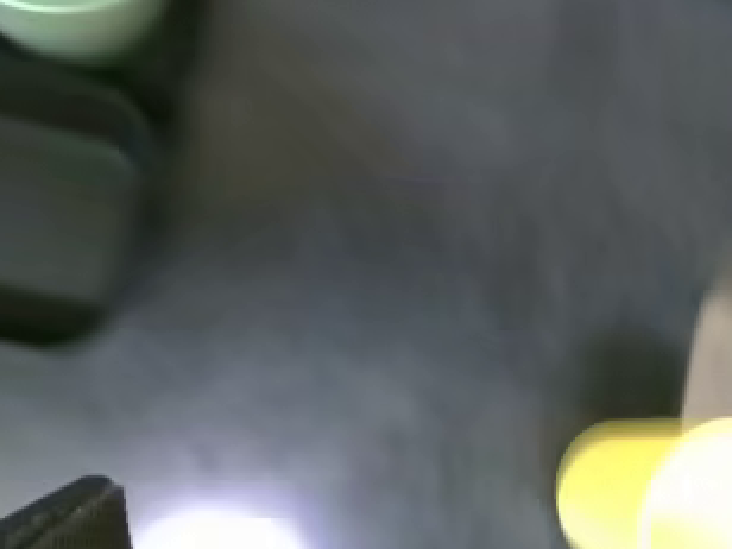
Q: ok so pixel x=559, y=98 and pixel x=36, y=374, which one is further away from the camera in this shot
A: pixel x=559, y=98
Q: Report the depth value at pixel x=445, y=314. (in metres)
A: 0.323
Q: the depth at pixel x=412, y=367, in metres?
A: 0.317
